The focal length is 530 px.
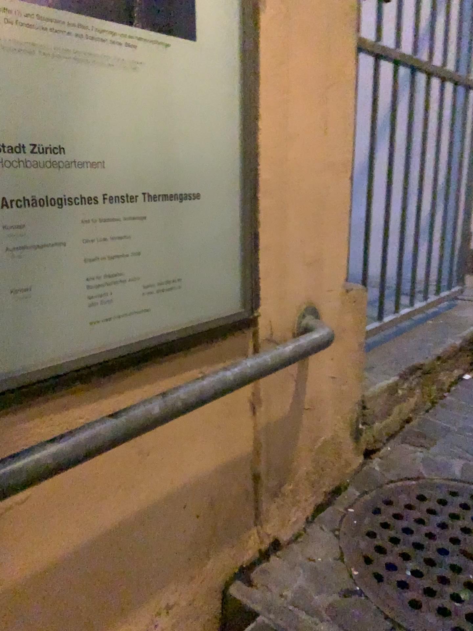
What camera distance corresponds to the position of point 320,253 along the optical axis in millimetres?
1122

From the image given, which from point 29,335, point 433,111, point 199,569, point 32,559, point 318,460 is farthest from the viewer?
point 433,111

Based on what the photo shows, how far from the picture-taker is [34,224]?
636mm

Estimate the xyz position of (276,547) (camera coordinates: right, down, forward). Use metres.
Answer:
(0.09, 0.51, 1.13)

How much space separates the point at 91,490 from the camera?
2.51 feet

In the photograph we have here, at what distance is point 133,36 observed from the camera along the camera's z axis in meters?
0.68

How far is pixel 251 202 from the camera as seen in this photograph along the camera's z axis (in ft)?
3.02

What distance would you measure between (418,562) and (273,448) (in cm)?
39

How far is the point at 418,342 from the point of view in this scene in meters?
1.82

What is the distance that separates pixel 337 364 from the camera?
4.15ft

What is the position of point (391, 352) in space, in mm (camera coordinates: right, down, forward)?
(511, 144, 1719)

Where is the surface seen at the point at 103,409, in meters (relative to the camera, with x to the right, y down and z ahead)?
(-0.19, 0.14, 0.75)

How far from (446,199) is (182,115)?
68.7 inches

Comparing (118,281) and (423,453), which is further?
(423,453)

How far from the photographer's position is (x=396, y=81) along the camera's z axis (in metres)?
2.41

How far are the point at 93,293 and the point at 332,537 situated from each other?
32.1 inches

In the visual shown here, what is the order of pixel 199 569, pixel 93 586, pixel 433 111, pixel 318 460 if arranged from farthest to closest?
pixel 433 111, pixel 318 460, pixel 199 569, pixel 93 586

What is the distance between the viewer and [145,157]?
0.73m

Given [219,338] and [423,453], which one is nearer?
[219,338]

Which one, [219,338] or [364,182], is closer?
[219,338]

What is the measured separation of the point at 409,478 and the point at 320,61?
1.04 m

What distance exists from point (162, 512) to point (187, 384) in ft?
0.88

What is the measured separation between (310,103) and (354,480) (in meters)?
0.93
